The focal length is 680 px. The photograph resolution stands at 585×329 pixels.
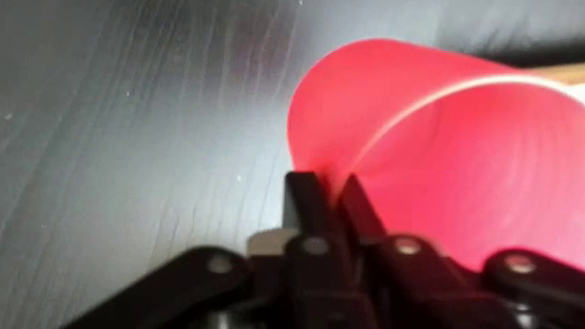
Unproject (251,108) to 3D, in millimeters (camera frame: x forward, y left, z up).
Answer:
(322, 20, 26)

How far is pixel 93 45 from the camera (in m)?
0.301

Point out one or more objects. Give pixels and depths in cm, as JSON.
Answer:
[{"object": "table", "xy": [15, 93], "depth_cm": 29.9}, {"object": "pink cup", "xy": [491, 170], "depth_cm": 22.1}]

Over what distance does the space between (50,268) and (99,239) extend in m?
0.029

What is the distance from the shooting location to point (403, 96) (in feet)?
0.536

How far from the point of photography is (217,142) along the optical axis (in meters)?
0.323

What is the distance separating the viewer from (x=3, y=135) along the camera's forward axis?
0.303 m

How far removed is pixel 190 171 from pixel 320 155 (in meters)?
0.156

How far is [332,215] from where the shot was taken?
0.487 feet

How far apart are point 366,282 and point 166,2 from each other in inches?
7.89

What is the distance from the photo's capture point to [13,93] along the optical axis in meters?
0.299

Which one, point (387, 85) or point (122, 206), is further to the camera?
point (122, 206)

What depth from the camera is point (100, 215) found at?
321 millimetres

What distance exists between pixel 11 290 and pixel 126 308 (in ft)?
0.811

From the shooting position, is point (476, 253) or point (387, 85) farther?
point (476, 253)

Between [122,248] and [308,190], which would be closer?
[308,190]

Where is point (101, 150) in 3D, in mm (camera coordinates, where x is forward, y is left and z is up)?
(313, 91, 7)

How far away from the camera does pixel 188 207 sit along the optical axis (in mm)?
328
